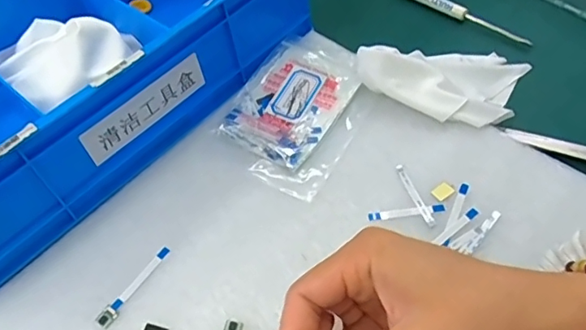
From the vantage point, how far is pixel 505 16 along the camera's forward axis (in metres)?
0.476

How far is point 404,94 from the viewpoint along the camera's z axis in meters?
0.384

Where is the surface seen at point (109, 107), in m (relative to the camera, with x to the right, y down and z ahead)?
(-0.120, -0.037, 0.336)

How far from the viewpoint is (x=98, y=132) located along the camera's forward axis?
34.0 cm

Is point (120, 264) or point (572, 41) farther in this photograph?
point (572, 41)

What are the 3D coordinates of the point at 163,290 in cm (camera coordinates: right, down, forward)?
(-8.1, 7.9, 32.2)

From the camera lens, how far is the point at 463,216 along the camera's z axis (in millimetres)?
337

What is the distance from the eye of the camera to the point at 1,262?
0.329 meters

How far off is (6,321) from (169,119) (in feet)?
0.554

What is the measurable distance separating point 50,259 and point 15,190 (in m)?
0.059

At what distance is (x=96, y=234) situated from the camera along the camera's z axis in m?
0.351

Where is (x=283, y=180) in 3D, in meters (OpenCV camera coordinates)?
(-0.007, 0.011, 0.363)

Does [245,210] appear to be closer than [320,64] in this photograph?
Yes

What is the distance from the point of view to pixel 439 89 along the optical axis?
38.4cm

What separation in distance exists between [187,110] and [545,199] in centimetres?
26.0

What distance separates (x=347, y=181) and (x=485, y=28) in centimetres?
20.2

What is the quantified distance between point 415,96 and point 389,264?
0.606ft

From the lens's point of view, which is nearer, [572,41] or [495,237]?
[495,237]

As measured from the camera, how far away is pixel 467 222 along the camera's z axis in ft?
1.098

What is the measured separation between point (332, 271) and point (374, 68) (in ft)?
0.635

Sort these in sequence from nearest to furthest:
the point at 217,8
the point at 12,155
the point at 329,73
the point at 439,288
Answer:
1. the point at 439,288
2. the point at 12,155
3. the point at 217,8
4. the point at 329,73

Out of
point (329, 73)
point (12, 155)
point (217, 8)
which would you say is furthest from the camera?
point (329, 73)

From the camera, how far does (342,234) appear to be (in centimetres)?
33.7
